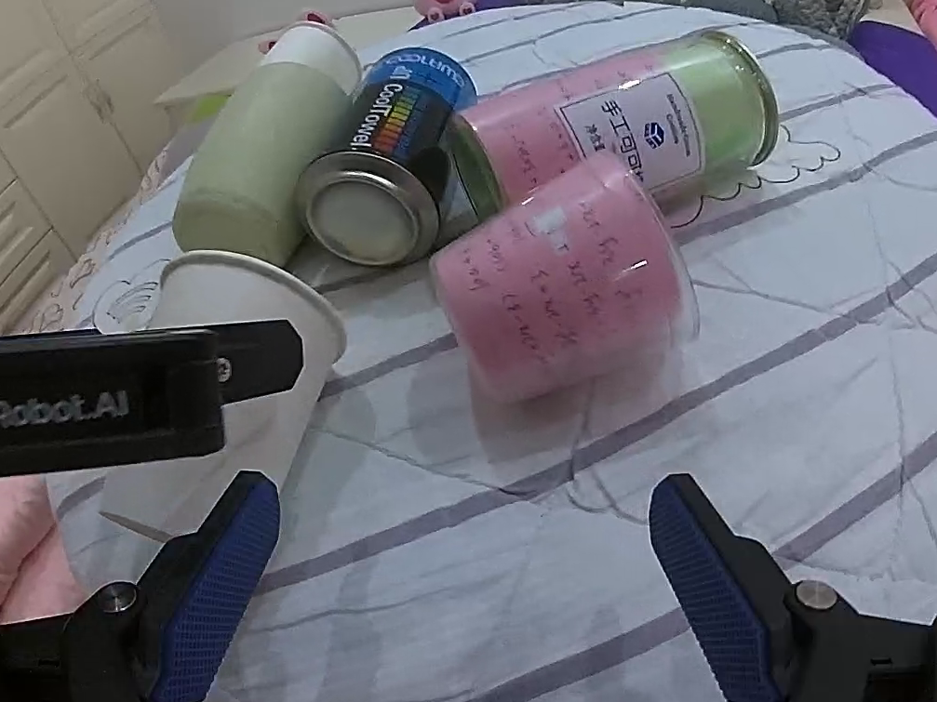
The real width of the shorter pink-filled jar at column 572, row 284 is roughly 7cm.
